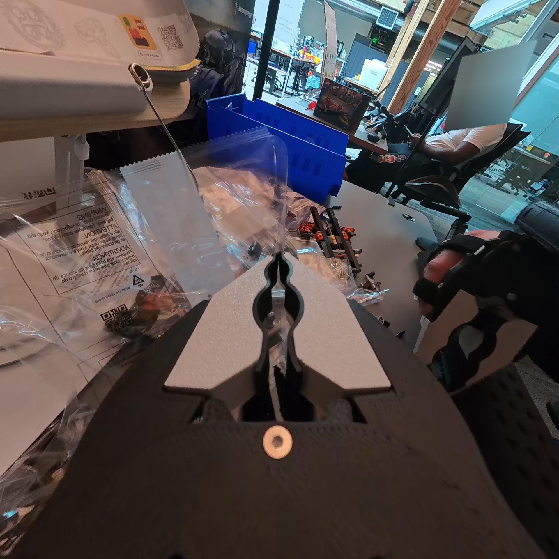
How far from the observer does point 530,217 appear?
0.650 ft

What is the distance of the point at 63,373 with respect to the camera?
0.171 m

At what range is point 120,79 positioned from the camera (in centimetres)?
12.1

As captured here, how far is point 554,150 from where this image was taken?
3215mm

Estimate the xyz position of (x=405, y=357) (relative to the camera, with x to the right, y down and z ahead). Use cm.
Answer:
(3.8, 2.4, 7.2)

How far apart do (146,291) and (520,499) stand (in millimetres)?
350

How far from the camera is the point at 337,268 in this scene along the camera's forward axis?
0.332 metres

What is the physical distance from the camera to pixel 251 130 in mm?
189

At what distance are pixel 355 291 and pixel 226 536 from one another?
0.312m

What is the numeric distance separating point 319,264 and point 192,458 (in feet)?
0.948

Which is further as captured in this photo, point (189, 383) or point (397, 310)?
point (397, 310)

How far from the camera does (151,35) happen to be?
0.148 metres

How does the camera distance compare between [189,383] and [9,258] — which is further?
[9,258]

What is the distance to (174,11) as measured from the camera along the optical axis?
0.503 feet

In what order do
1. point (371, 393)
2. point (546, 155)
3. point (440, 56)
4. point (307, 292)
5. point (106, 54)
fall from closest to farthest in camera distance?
1. point (371, 393)
2. point (307, 292)
3. point (106, 54)
4. point (546, 155)
5. point (440, 56)

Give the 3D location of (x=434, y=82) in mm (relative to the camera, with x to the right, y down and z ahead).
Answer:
(877, -1117, 1330)

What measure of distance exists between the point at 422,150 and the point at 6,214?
1.994 metres
